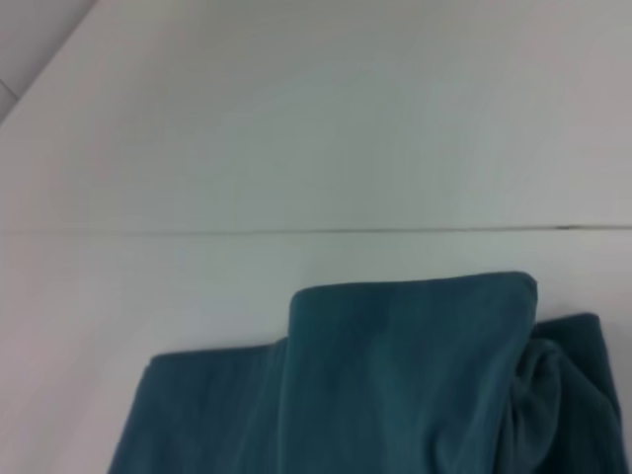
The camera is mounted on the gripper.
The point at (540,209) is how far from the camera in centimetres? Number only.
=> 33.8
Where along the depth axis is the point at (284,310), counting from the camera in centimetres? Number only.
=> 37.2
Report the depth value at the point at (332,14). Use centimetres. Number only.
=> 57.9
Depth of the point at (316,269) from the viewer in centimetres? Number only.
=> 38.2
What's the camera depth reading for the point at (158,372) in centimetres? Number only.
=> 34.7
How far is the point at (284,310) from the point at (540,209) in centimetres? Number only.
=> 16.2
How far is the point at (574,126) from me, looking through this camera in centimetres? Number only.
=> 36.6
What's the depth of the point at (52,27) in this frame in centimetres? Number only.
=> 82.3
